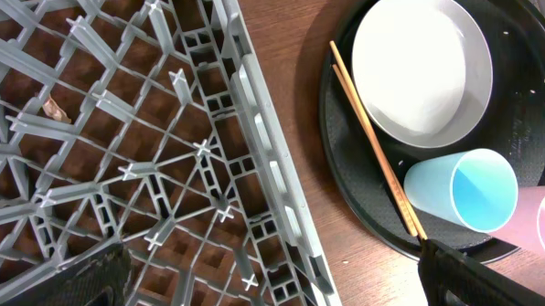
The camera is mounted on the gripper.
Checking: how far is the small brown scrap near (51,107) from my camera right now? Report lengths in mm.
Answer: 275
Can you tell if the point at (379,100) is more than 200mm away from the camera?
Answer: yes
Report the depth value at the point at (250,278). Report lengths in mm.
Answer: 219
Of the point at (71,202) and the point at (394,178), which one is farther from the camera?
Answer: point at (394,178)
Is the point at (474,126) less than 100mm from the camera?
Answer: no
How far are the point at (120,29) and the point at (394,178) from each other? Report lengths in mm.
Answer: 329
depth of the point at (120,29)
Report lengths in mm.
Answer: 291
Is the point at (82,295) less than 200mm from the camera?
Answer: yes
